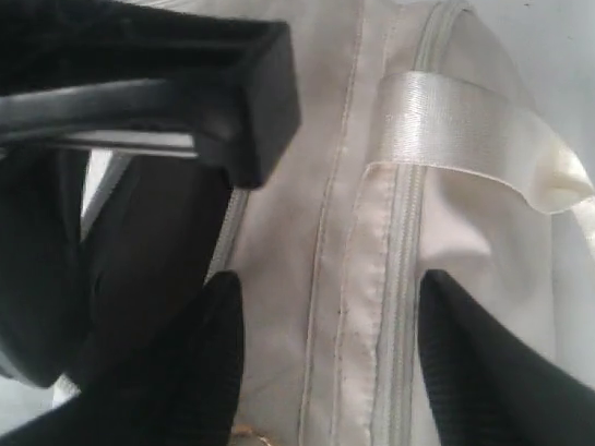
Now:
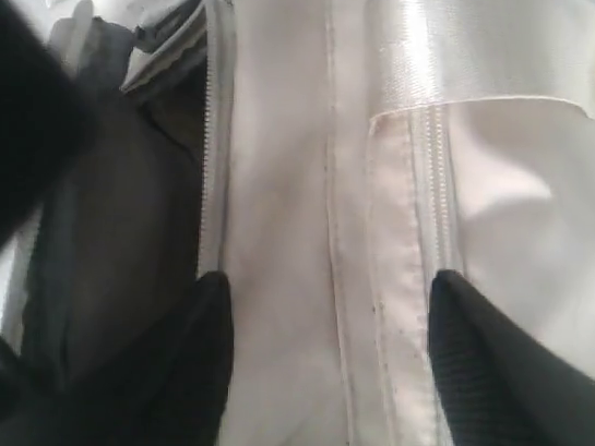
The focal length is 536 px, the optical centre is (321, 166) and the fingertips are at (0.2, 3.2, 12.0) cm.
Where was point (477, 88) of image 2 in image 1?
[451, 161]
